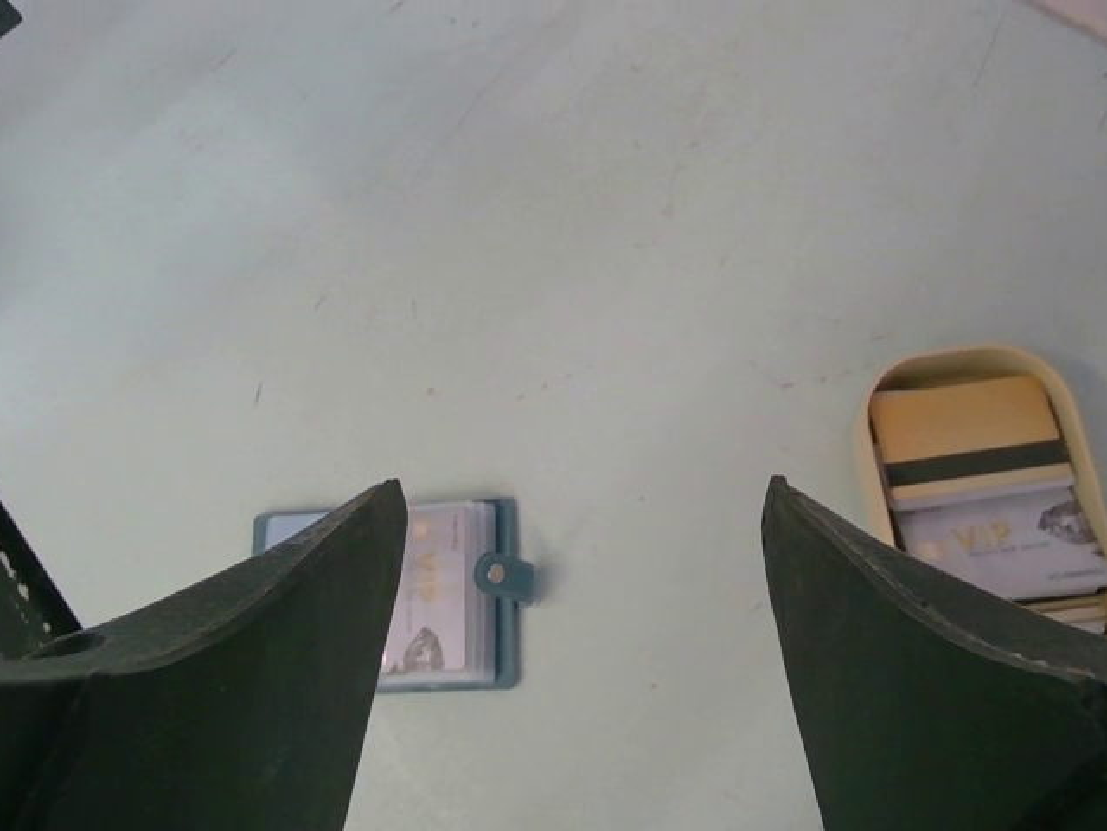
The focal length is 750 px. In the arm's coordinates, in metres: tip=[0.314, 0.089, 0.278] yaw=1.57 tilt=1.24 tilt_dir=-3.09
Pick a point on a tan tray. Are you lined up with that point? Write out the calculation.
Tan tray: at (983, 362)
Where the gripper would land, going straight down: (651, 613)
Offset right in the image ≈ 0.175 m
Offset up in the image ≈ 0.119 m
Image right, in the arm's axes = (cos(yaw), sin(yaw)) = (cos(1.57), sin(1.57)) = (0.001, 1.000)
Image up, in the arm's axes = (-sin(yaw), cos(yaw)) = (-1.000, 0.001)
Move = offset right × image right + offset up × image up = 0.175 × (0.001, 1.000) + 0.119 × (-1.000, 0.001) = (-0.119, 0.175) m
Target = tip + move = (0.314, 0.089) + (-0.119, 0.175) = (0.195, 0.264) m
Distance to move = √((-0.119)² + 0.175²) = 0.212 m
Lined up (within 0.02 m)? 0.212 ≥ 0.02, so no
